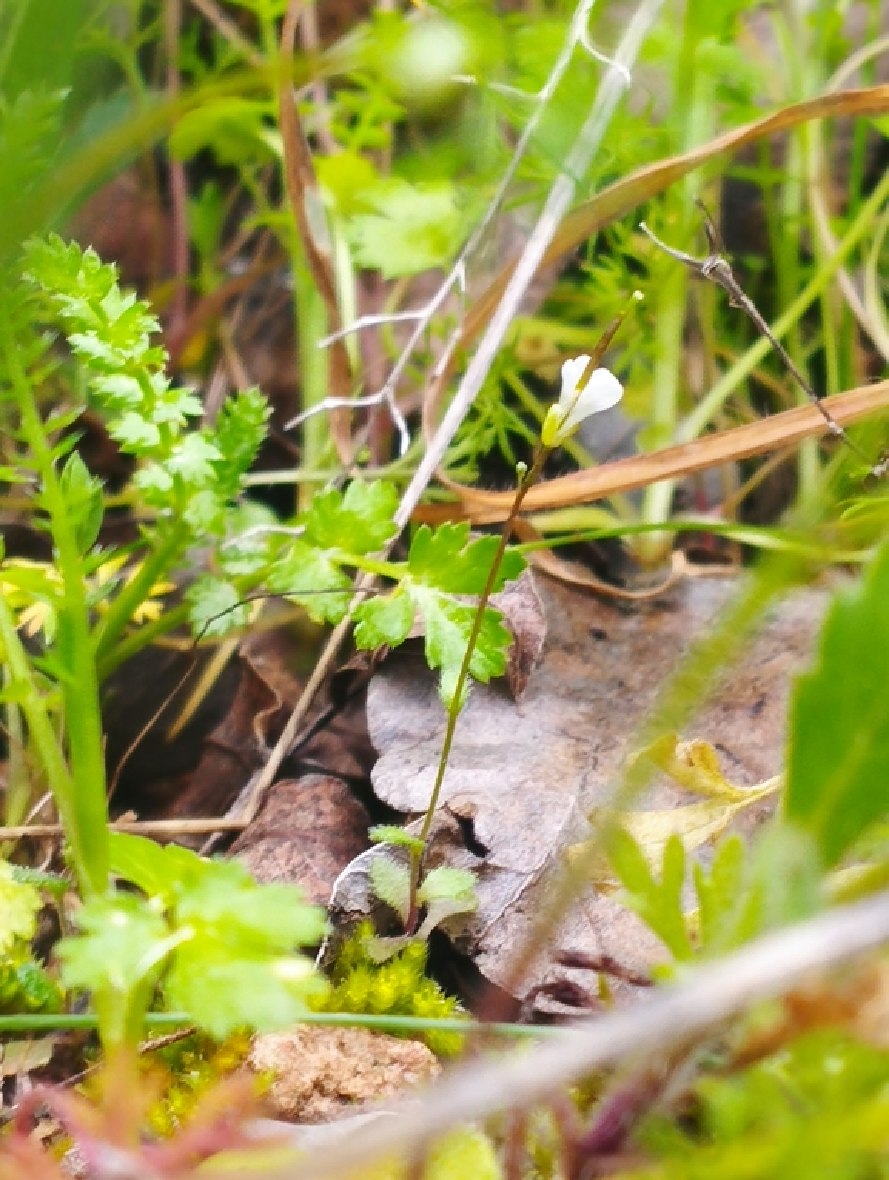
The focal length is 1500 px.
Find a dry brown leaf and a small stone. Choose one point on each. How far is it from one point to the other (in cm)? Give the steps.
Dry brown leaf: pixel (575, 755), depth ≈ 14.6 cm
Small stone: pixel (336, 1071), depth ≈ 11.9 cm
Gap in the image plane ≈ 3.1 cm
Depth gap = 14.6 − 11.9 = 2.7 cm
Distance = √(gap in the image plane² + depth gap²) = √(3.1² + 2.7²) = 4.1 cm
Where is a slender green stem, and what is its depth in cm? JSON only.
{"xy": [461, 683], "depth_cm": 12.6}
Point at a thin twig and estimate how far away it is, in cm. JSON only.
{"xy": [751, 310], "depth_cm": 13.8}
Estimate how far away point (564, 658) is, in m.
0.158
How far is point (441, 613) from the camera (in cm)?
13.9
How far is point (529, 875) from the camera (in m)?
0.132
